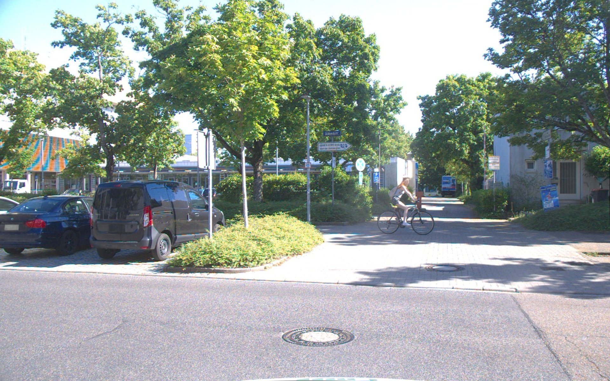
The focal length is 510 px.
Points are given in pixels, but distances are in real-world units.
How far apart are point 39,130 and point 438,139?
109 ft

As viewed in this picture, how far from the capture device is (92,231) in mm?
11552

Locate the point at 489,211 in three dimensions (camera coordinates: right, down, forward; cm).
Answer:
(934, 121, 2674)

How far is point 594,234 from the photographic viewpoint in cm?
1528

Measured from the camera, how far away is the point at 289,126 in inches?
849

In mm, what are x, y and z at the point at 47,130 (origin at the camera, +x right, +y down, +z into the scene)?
(-14144, -2902, 27629)

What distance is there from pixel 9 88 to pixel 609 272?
26.5 meters

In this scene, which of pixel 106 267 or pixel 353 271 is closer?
pixel 353 271

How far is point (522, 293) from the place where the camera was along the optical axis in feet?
26.9

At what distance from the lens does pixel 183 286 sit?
8.92 meters

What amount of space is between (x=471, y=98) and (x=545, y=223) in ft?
105

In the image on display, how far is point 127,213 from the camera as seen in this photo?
37.5 feet

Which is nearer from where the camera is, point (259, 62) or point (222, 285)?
point (222, 285)

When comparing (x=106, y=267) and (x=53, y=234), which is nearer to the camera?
(x=106, y=267)

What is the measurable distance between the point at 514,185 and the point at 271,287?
1002 inches

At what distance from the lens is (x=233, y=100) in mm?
11020

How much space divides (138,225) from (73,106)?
13.8 metres

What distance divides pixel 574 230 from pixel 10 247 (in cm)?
1633

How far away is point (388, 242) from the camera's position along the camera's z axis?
1402 centimetres

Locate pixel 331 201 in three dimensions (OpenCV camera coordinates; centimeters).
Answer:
(87, 52, 2075)

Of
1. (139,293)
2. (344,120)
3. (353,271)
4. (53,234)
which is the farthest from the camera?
(344,120)

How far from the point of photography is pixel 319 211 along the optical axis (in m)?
19.5

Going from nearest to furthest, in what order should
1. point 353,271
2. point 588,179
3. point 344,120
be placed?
point 353,271
point 344,120
point 588,179
